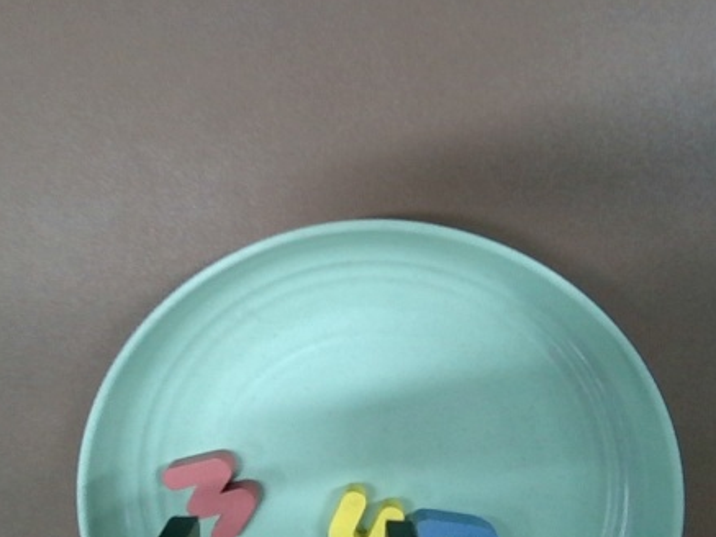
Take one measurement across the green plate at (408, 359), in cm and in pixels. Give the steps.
Real size ≈ 19.3 cm
Edge pixels: (83, 533), (658, 392)
Size in the image = √((658 - 83)² + (533 - 392)²) = 592 px
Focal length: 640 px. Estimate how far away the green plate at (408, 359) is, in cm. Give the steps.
Depth = focal length · real size / size in the image = 640 · 19.3 / 592 = 20.9 cm
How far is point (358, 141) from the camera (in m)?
0.212
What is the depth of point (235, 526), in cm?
23.1
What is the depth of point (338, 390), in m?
0.225
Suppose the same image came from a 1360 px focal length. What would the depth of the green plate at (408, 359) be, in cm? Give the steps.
Depth = focal length · real size / size in the image = 1360 · 19.3 / 592 = 44.3 cm
